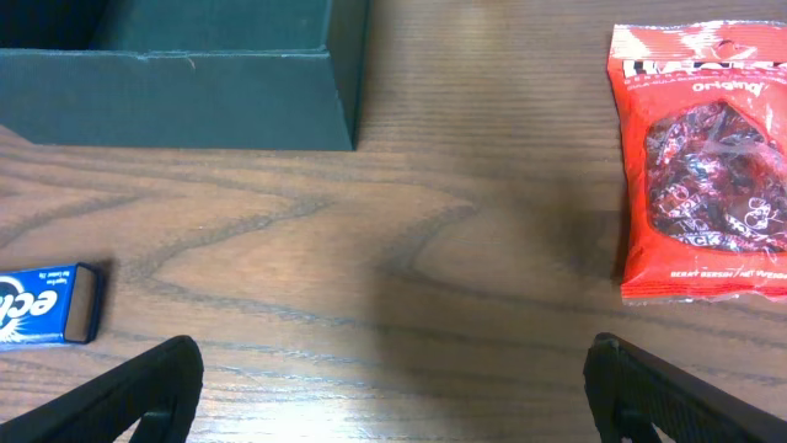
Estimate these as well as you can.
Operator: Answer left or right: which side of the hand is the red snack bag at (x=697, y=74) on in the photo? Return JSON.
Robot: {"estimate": "right"}
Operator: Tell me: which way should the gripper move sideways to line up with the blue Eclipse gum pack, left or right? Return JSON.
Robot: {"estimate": "left"}
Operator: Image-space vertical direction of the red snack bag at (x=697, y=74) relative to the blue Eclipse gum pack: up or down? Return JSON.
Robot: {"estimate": "up"}
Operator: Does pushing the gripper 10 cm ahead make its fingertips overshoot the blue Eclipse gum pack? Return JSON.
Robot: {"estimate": true}
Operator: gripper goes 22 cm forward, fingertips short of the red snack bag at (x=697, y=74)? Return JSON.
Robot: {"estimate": false}
